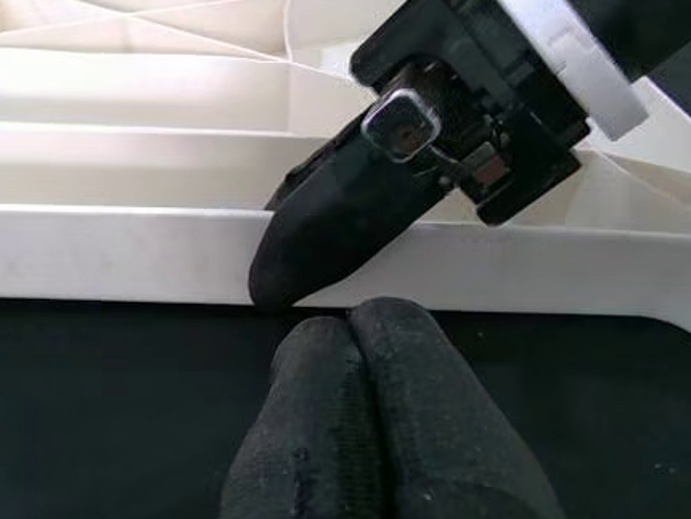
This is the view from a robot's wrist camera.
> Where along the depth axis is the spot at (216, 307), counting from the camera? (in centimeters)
It's about 20.8 centimeters away.
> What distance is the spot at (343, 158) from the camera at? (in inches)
About 6.4 inches from the camera.
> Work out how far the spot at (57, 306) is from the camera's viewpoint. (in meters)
0.201 meters or so.
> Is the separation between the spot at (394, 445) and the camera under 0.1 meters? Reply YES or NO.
YES
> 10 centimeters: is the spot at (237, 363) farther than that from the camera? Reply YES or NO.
YES
